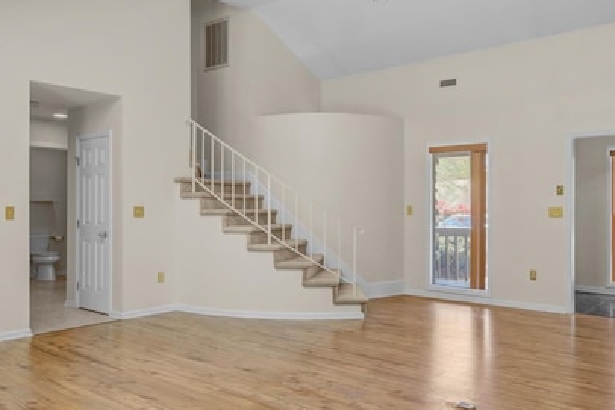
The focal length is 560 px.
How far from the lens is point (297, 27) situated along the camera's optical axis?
7.83 m

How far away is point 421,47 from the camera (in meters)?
7.23

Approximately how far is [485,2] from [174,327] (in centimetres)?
482

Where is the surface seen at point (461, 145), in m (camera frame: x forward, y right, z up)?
(7.12, 2.00, 0.77)

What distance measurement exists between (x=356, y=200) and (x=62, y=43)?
12.3 ft

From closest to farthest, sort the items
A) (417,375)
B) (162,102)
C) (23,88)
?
(417,375) → (23,88) → (162,102)

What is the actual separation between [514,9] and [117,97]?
443 centimetres

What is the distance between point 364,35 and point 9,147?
434cm

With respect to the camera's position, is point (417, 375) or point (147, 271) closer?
point (417, 375)

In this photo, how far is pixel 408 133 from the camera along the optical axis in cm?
768

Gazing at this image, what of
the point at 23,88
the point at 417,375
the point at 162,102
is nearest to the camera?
the point at 417,375

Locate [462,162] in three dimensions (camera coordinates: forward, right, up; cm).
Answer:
(719, 204, 56)

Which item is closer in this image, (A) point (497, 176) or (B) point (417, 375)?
(B) point (417, 375)

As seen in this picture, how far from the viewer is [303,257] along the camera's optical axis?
6.33 meters

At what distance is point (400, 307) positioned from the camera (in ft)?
21.8

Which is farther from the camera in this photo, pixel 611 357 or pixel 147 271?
pixel 147 271

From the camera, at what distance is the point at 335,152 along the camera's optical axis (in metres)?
7.33

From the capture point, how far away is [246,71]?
7.93 metres

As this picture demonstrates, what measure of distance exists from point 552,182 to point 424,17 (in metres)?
2.50

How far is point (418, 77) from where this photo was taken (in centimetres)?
751

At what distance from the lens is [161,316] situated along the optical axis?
6.32 meters

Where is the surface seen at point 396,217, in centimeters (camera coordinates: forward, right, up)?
(763, 123, -17)

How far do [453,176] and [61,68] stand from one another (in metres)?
4.67
